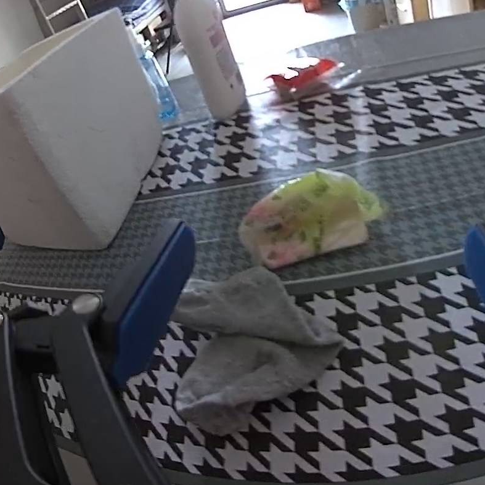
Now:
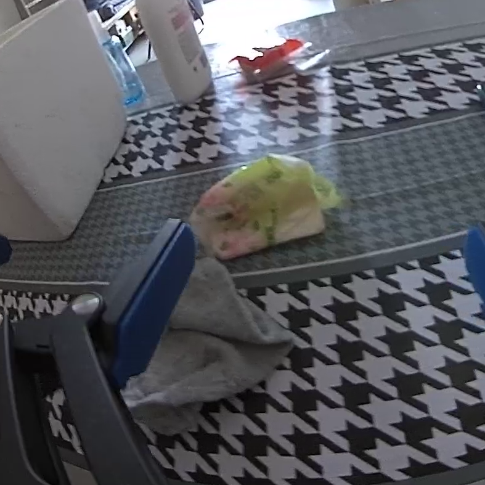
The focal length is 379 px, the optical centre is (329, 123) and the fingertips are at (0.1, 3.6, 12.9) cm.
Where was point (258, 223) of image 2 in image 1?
[304, 233]
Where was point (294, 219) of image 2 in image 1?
[340, 230]
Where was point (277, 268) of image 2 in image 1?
[324, 276]
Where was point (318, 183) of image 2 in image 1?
[362, 196]
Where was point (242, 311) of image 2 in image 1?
[295, 315]
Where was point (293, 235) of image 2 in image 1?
[339, 245]
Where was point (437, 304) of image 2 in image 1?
[475, 306]
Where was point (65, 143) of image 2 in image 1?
[105, 155]
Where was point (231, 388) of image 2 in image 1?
[286, 388]
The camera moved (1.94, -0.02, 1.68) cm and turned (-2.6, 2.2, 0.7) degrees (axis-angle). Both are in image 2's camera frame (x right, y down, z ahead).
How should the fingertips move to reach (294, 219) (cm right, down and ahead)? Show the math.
Same point in image 1: (340, 230)
Lens distortion: small
Without the rotation = (340, 230) rotated by (2.6, -2.2, -0.7) degrees = (327, 212)
Shift in x = 327 - 294 = 33 px
Pixels from centre = 327 - 329 = -2 px
Depth = (focal length * move right - pixels from centre * move ahead) / shift = (379 * 1.94 - (-2) * 1.68) / 33 = (735.26 - (-3.36)) / 33 = 738.62 / 33 = 22.4 cm
Right of the camera = (x - centre x) * depth / focal length = (294 - 329) * 22.4 / 379 = -2.1 cm
Down from the camera = (y - centre y) * depth / focal length = (219 - 123) * 22.4 / 379 = 5.7 cm
Offset = (right, down, depth) - fingertips = (-2.1, 5.7, 22.4) - (0.1, 3.6, 12.9) = (-2.2, 2.1, 9.5) cm
Between the fingers? no
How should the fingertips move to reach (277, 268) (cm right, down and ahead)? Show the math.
Same point in image 1: (324, 276)
Lens distortion: too large to triangulate
Depth ≈ 20.8 cm
Right of the camera ≈ -3.0 cm
Down from the camera ≈ 8.4 cm
Offset = (right, down, depth) - fingertips = (-3.0, 8.4, 20.8) - (0.1, 3.6, 12.9) = (-3.1, 4.8, 7.9) cm
Between the fingers? no
